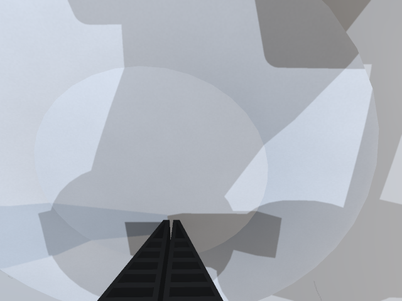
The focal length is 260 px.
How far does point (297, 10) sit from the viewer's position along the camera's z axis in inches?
2.90

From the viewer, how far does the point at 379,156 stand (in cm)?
11.4

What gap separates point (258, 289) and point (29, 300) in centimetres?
14.2

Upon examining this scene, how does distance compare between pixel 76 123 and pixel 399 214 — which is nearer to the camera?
pixel 76 123

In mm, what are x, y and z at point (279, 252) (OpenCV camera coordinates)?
(38, 50, 127)

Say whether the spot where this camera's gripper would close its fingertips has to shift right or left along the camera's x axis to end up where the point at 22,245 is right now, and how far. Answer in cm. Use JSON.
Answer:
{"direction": "left", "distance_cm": 6.9}

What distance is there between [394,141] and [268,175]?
0.05m

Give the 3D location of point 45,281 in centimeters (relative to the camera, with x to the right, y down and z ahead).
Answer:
(-7.9, 6.6, 13.3)

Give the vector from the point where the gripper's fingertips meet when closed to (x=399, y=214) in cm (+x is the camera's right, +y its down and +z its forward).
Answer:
(11.2, -0.6, 0.6)

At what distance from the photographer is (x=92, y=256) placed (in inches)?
5.27

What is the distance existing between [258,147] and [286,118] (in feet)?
0.06

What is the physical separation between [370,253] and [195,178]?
0.11 meters

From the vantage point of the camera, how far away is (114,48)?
8.5cm

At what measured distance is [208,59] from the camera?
0.09 meters

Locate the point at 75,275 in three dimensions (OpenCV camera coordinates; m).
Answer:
(-0.064, 0.064, 0.135)

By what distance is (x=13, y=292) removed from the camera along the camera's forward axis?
15.9 cm

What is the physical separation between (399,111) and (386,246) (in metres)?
0.08

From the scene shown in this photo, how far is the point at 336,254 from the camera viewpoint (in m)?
0.14

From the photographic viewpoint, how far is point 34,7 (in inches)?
2.92

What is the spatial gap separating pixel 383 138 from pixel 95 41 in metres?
0.12

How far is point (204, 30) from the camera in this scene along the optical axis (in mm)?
79

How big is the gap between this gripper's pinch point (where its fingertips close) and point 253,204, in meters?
0.04

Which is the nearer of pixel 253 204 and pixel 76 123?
pixel 76 123
